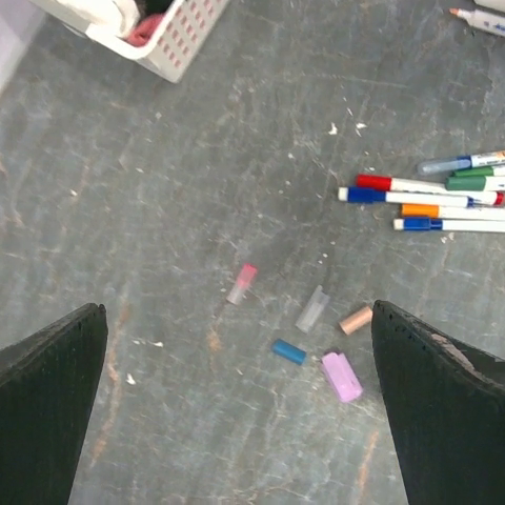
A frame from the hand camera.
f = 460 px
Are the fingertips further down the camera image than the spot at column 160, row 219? yes
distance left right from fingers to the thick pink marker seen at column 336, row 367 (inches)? right: 3.3
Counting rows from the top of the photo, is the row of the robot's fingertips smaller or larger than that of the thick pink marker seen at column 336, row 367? smaller
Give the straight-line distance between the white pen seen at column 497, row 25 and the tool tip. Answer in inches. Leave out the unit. 15.8
